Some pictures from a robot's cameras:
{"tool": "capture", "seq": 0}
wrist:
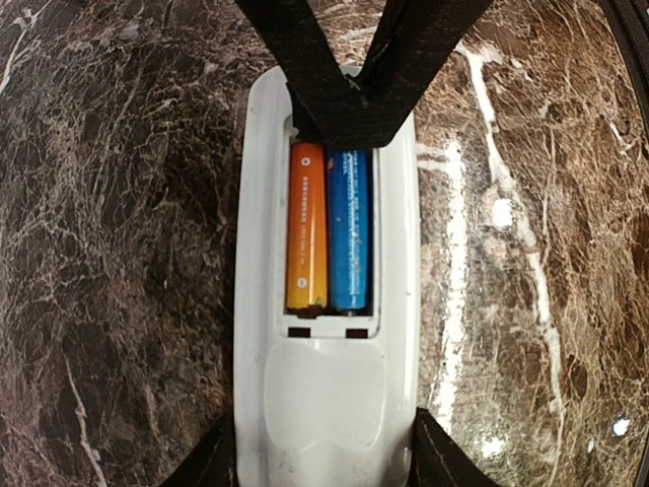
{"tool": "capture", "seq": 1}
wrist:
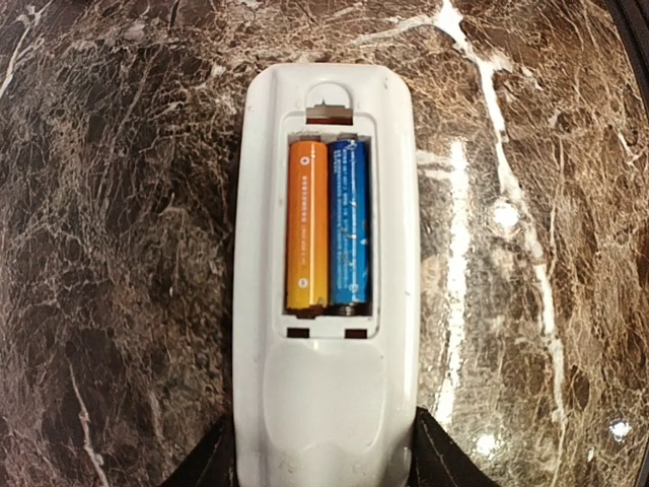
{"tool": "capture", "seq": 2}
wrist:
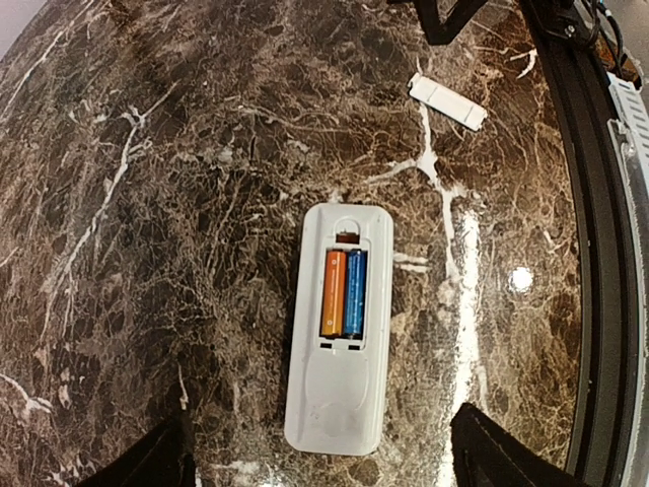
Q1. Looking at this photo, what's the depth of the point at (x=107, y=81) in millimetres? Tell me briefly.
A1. 263 mm or so.

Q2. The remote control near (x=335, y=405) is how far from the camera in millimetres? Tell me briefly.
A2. Approximately 153 mm.

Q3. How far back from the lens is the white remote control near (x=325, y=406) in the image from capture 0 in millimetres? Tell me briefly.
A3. 77 mm from the camera.

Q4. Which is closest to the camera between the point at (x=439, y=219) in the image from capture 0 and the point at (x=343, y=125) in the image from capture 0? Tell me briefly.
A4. It looks like the point at (x=343, y=125) in the image from capture 0 is nearer.

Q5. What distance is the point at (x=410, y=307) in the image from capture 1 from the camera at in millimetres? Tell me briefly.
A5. Looks like 82 mm.

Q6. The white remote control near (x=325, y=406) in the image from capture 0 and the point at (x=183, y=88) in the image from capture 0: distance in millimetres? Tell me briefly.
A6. Best guess: 114 mm.

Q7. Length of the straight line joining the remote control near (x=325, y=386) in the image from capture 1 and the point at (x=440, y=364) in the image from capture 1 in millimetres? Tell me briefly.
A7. Straight line: 41 mm.

